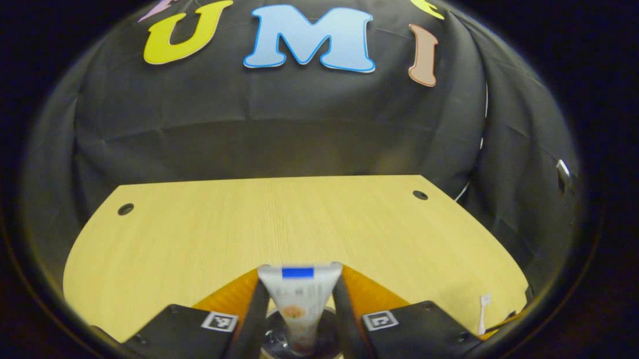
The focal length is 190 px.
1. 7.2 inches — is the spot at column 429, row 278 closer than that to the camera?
no
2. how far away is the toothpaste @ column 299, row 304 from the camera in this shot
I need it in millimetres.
101
